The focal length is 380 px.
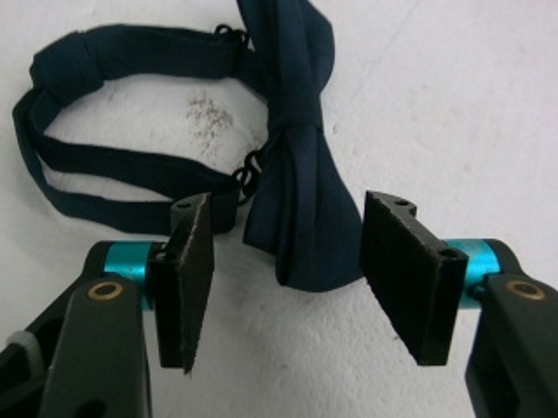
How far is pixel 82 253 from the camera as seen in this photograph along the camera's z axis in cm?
11.2

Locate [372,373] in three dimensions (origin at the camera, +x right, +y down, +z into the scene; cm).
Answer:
(3.0, 5.4, 12.6)

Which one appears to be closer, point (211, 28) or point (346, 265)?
point (346, 265)

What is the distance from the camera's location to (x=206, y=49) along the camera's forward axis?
5.29 inches

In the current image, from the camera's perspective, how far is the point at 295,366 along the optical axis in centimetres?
11.9

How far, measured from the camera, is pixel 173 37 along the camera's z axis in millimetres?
127

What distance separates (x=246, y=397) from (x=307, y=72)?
10.6cm

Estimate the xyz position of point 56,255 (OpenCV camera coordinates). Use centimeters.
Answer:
(-6.7, 1.4, 11.0)

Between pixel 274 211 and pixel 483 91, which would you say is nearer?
pixel 274 211

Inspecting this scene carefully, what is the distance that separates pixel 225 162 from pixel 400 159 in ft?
0.245

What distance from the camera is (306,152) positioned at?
116 millimetres

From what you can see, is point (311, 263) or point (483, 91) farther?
point (483, 91)

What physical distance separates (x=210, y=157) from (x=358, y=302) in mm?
73

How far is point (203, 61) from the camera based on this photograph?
0.457 ft

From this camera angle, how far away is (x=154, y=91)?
141 millimetres

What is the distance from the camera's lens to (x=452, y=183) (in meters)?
0.167

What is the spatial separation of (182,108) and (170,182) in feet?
0.121
